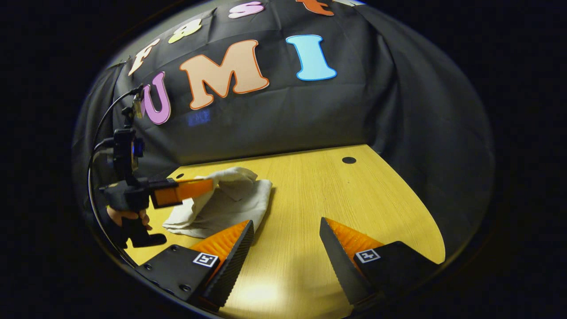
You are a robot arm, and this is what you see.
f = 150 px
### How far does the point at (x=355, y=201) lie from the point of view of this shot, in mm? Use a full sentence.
Seen from the camera, the point at (x=355, y=201) lies at a depth of 319 millimeters.

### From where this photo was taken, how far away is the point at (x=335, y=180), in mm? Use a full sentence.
The camera is separated from the point at (x=335, y=180) by 420 millimeters.

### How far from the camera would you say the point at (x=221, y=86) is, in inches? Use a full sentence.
The depth of the point at (x=221, y=86) is 19.3 inches.

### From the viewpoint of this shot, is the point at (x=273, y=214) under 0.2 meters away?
nope

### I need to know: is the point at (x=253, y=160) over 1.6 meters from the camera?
nope

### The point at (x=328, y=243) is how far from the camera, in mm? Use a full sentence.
The camera sees the point at (x=328, y=243) at a depth of 112 millimeters.

